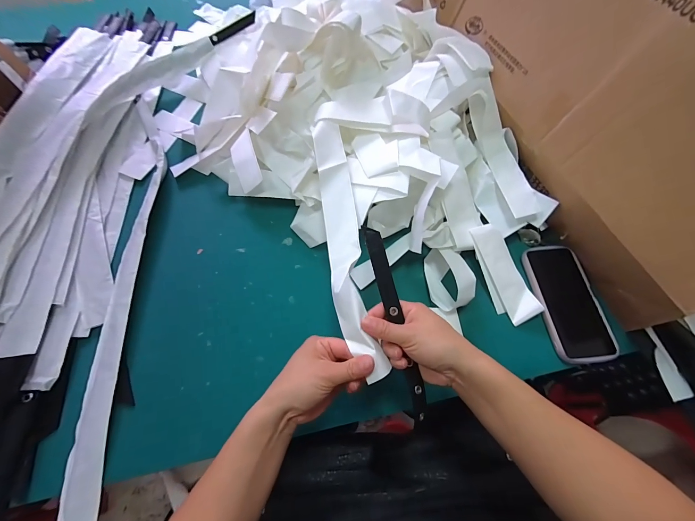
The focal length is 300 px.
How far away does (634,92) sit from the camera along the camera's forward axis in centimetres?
34.8

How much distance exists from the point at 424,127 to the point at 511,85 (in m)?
0.17

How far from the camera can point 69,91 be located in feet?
1.82

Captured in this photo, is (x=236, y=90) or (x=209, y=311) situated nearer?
(x=209, y=311)

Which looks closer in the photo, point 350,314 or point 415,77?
point 350,314

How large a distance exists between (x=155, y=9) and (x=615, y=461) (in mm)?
1250

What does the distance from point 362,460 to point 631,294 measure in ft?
1.40

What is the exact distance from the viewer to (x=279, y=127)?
19.73 inches

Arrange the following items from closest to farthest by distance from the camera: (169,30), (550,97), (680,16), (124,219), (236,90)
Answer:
(680,16), (550,97), (124,219), (236,90), (169,30)

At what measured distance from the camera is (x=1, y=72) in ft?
1.56

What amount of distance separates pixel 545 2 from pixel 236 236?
0.57 metres

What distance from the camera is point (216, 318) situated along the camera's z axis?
0.42 meters

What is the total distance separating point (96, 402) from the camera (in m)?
0.37

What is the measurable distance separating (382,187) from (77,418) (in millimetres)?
491

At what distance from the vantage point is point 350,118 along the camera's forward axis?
46.2 centimetres

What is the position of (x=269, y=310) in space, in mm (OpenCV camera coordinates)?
(-113, 72, 429)

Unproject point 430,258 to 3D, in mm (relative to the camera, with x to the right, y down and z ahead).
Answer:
(130, -3, 459)

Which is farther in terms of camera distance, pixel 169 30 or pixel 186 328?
pixel 169 30

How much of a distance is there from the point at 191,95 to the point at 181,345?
0.55 meters

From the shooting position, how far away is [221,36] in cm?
62.9

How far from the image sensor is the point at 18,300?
38.8cm

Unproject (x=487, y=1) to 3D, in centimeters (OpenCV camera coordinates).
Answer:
(23.4, -43.3, 49.4)

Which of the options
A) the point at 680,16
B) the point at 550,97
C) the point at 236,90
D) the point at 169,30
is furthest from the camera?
the point at 169,30
